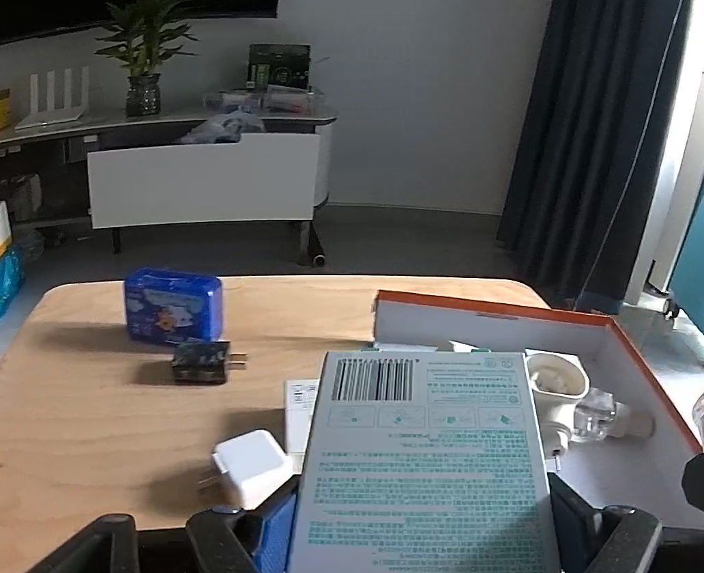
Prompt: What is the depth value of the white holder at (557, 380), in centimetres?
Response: 34.7 cm

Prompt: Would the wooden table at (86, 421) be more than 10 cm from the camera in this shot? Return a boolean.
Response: true

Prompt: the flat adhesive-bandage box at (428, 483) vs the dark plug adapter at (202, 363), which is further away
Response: the dark plug adapter

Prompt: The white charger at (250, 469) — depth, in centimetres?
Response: 27.9 cm

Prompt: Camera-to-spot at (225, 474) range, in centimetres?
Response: 27.6 cm

